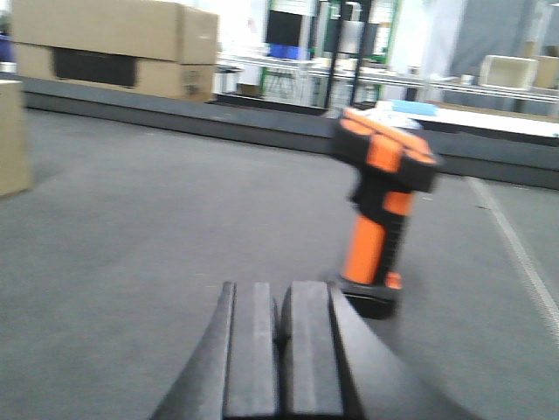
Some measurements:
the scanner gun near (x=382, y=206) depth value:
36.9 cm
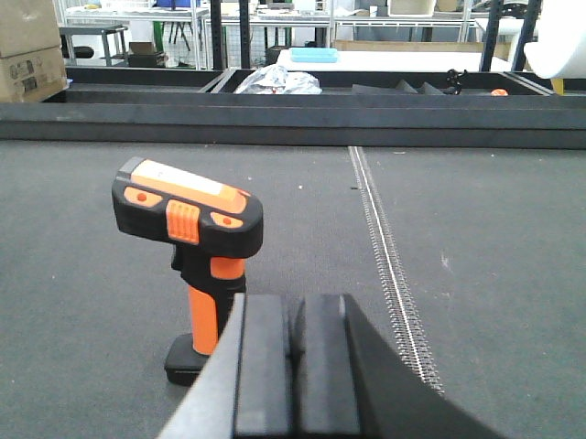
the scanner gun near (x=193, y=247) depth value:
31.4 cm
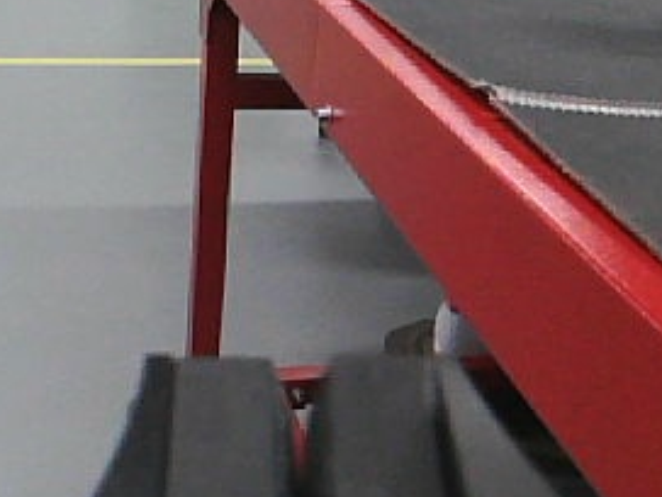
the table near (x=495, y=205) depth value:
65.0 cm
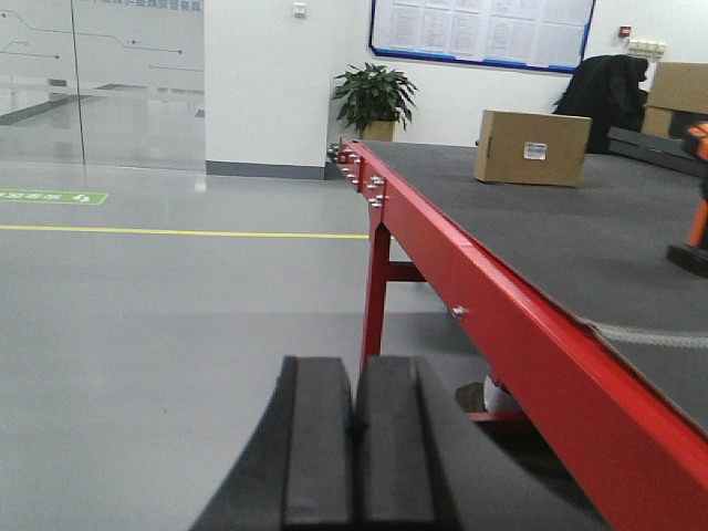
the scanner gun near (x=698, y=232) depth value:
74.8 cm
